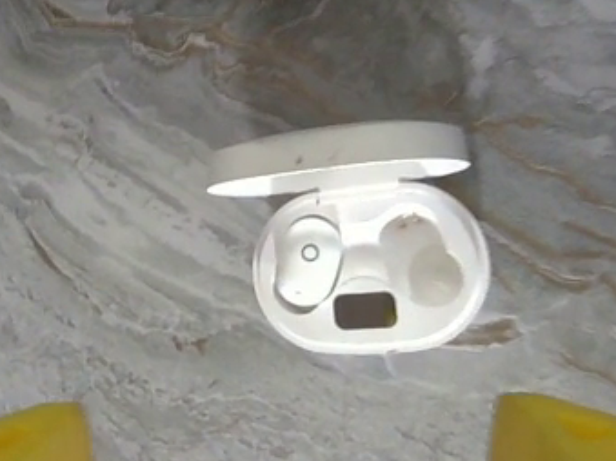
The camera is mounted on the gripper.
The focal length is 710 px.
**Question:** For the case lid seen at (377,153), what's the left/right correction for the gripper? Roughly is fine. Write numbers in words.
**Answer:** two centimetres right

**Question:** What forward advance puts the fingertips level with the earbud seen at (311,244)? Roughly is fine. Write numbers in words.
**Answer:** eight centimetres

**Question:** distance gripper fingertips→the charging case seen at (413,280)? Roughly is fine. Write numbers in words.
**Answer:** eight centimetres

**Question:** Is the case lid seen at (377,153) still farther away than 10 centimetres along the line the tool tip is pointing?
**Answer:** no

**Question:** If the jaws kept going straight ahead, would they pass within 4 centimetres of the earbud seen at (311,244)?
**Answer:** yes

